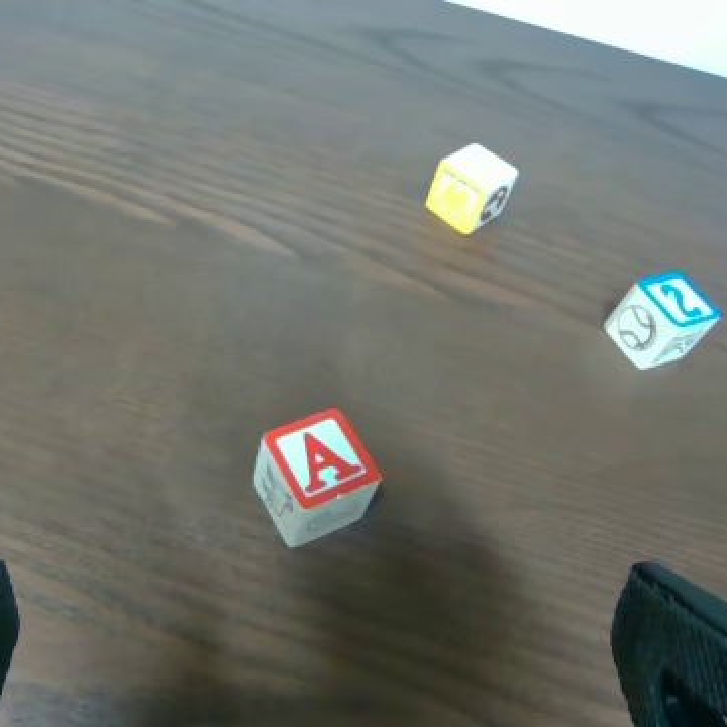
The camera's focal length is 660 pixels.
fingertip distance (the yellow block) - 0.278 m
